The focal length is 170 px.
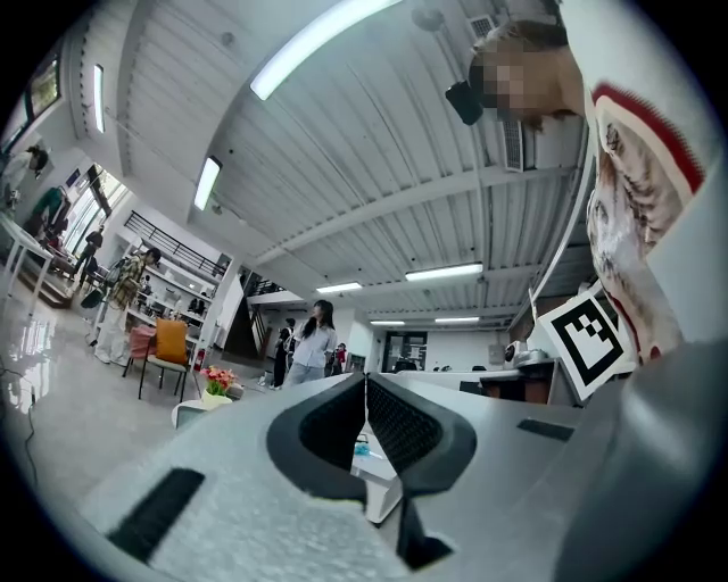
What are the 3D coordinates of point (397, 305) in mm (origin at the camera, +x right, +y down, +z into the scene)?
(1037, 489, 5292)

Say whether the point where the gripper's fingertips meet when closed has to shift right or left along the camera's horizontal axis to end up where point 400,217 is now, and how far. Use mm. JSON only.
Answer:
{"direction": "right", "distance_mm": 511}

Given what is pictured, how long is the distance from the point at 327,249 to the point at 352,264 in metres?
0.632

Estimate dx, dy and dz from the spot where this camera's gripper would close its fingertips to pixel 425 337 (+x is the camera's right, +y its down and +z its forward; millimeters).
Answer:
(2252, 1692, 5871)

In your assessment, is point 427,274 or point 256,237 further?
point 256,237

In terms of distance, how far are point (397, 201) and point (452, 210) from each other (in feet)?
2.543

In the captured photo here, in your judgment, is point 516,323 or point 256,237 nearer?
point 256,237

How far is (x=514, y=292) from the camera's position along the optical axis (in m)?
3.491

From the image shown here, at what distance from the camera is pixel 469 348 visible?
540.4 cm

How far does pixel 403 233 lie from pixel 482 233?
1150 mm

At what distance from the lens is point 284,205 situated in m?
2.367

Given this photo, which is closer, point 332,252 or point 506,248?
point 506,248

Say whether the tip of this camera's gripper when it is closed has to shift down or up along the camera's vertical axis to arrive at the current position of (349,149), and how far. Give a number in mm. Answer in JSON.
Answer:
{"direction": "up", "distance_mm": 1559}

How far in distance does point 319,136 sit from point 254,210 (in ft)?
5.930

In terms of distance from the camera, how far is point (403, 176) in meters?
1.747

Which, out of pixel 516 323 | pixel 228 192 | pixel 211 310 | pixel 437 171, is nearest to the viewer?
pixel 437 171

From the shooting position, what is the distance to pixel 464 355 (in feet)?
17.648

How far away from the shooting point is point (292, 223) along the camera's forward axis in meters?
2.735

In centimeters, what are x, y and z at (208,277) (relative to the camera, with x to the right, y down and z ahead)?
(-326.1, -24.6, 287.3)

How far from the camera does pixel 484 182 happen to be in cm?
139.3

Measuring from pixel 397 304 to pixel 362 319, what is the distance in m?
1.362

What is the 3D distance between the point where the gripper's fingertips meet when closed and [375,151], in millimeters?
2081

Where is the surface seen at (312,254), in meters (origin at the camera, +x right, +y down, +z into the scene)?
(-1.108, -0.759, 3.528)

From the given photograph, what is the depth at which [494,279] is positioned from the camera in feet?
9.747

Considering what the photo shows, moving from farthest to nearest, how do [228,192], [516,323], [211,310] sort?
[516,323]
[211,310]
[228,192]

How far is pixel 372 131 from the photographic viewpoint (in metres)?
1.330

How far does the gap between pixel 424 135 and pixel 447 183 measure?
56.2cm
